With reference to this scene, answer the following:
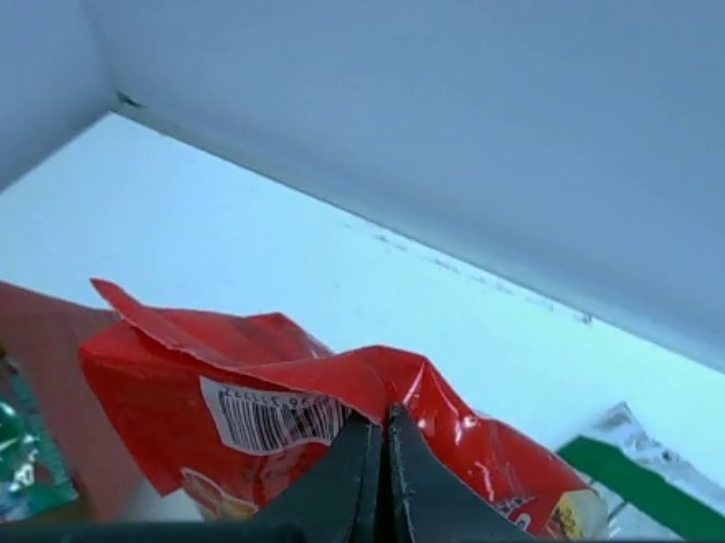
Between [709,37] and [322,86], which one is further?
[322,86]

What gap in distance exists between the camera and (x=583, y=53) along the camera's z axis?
0.522 metres

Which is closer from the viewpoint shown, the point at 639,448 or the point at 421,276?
the point at 639,448

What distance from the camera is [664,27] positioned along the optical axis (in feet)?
1.560

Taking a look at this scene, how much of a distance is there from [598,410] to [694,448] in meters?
0.086

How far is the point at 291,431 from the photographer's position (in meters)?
0.150

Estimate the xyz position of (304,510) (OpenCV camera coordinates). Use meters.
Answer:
(-0.008, 0.031, 0.083)

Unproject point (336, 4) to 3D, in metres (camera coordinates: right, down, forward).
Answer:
(-0.024, -0.246, 0.622)

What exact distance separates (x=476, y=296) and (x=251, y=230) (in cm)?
25.8

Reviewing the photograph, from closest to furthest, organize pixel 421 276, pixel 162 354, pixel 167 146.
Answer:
1. pixel 162 354
2. pixel 421 276
3. pixel 167 146

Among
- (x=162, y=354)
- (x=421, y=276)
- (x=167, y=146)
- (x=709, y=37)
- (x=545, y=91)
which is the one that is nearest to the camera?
(x=162, y=354)

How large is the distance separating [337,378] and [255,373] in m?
0.019

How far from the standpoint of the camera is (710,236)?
558 millimetres

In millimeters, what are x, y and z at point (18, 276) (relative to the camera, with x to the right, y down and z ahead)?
(-361, 6, 695)

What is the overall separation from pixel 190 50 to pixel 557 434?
0.585m

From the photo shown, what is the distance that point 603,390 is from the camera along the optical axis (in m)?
0.585

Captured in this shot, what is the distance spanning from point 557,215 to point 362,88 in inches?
9.14

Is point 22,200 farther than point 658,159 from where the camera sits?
Yes

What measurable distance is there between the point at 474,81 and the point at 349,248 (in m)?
0.220

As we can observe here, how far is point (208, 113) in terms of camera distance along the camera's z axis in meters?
0.831

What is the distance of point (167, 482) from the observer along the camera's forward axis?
0.617 feet

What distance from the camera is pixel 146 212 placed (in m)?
0.755

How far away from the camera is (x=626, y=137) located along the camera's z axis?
1.787 ft
